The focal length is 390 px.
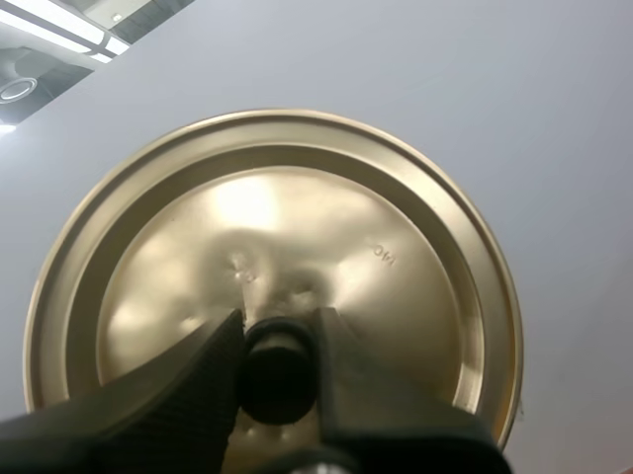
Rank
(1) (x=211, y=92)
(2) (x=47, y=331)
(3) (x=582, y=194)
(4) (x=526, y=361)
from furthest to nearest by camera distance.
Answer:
(4) (x=526, y=361) > (3) (x=582, y=194) > (1) (x=211, y=92) > (2) (x=47, y=331)

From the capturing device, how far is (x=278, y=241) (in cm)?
15.0

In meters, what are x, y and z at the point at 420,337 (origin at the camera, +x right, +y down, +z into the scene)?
(0.038, 0.040, 0.151)

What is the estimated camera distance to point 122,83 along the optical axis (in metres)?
0.349

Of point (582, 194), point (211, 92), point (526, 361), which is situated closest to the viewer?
point (211, 92)

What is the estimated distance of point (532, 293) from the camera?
0.458 metres

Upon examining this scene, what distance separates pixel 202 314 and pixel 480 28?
37.6 centimetres

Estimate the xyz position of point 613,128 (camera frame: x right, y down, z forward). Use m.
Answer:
(0.313, -0.116, 0.410)

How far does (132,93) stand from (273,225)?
0.286 m

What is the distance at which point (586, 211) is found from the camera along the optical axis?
435 mm

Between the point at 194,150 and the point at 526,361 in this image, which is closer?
the point at 194,150

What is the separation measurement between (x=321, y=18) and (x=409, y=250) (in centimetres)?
28.9

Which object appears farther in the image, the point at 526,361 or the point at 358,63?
the point at 526,361

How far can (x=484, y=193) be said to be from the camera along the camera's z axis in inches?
16.43

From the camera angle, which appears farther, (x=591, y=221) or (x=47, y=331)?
(x=591, y=221)

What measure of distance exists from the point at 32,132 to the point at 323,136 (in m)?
0.344

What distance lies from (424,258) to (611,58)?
395 mm

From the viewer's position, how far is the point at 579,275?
1.495 feet

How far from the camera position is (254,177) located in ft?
0.506

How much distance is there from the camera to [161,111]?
0.359 m

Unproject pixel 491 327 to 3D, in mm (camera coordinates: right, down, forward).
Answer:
(65, 36, 149)

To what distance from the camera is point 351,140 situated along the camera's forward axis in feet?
0.498
